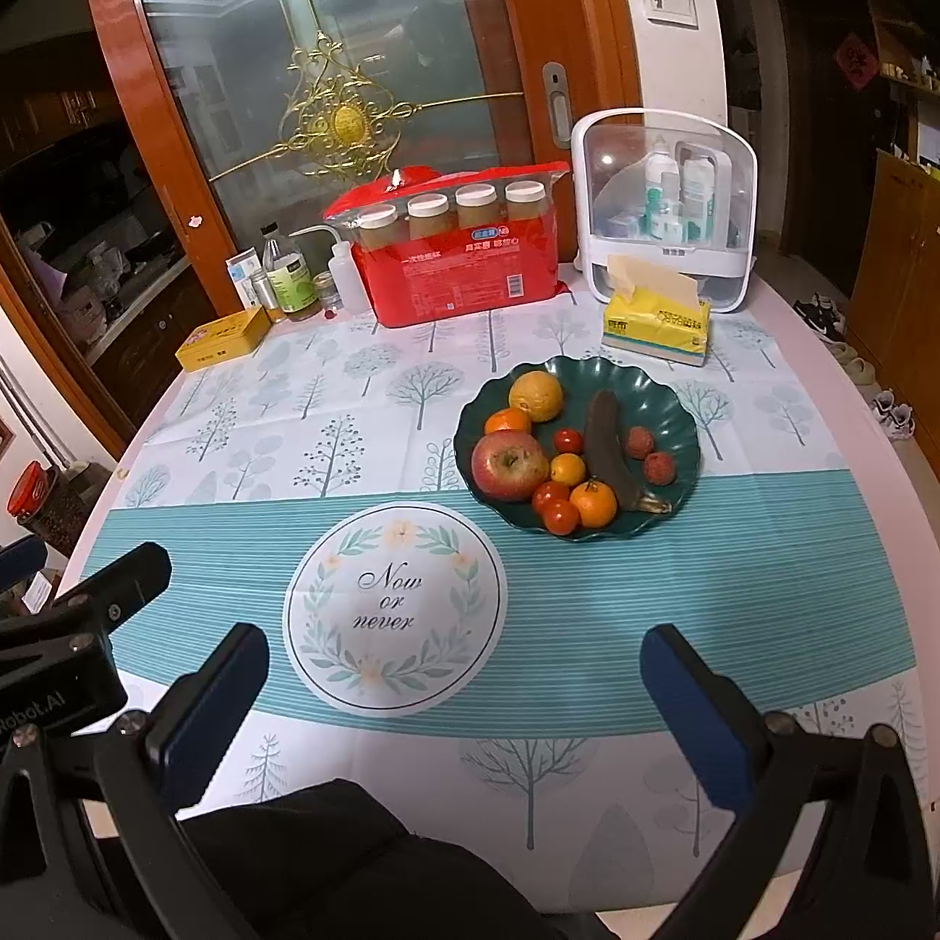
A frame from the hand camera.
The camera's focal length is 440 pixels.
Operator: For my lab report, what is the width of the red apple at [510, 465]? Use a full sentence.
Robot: Measured across, the red apple at [510, 465] comes to 6.5 centimetres.
